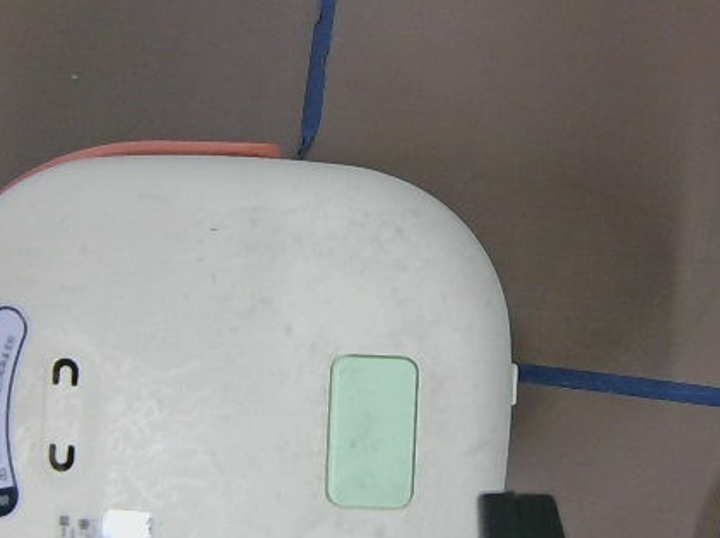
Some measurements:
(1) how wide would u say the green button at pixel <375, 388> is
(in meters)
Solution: 0.025 m
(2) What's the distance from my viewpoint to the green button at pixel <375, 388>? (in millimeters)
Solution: 233 mm
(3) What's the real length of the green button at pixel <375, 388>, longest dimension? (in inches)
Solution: 1.7 in
